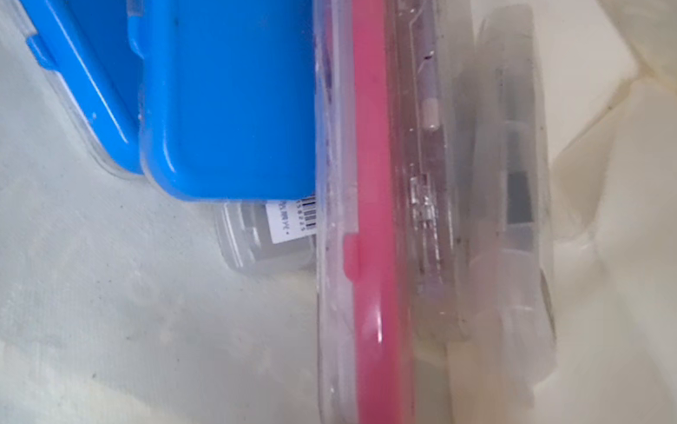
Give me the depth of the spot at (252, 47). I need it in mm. 136
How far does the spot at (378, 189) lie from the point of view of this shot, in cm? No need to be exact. 13
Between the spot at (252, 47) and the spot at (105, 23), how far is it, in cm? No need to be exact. 4
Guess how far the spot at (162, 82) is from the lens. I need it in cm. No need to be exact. 13
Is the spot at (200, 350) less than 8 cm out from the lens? No.
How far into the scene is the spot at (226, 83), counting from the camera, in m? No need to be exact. 0.13
